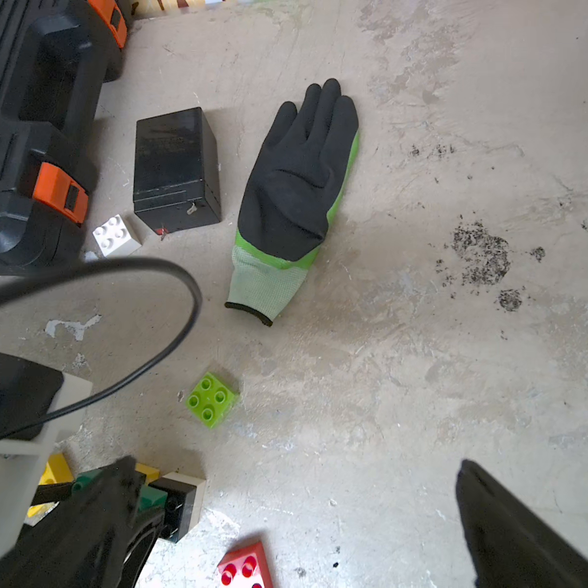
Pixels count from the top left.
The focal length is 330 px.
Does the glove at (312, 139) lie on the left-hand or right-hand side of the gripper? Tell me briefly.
The glove at (312, 139)? right.

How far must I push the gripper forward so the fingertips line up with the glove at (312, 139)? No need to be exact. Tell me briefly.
The glove at (312, 139) is 296 millimetres ahead.

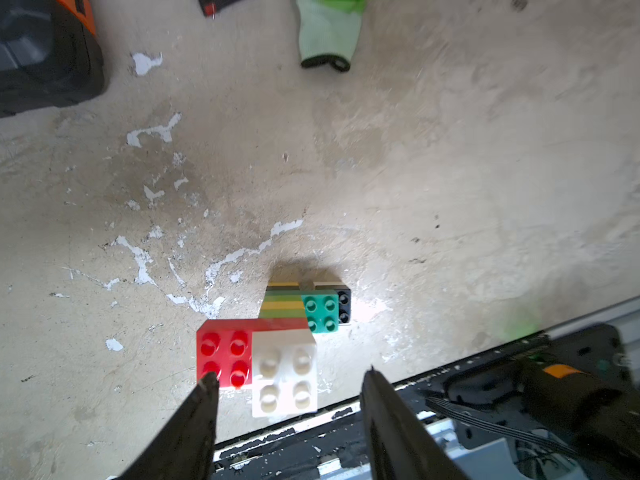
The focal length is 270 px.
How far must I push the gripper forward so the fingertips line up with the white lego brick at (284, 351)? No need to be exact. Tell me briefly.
The white lego brick at (284, 351) is 30 millimetres ahead.

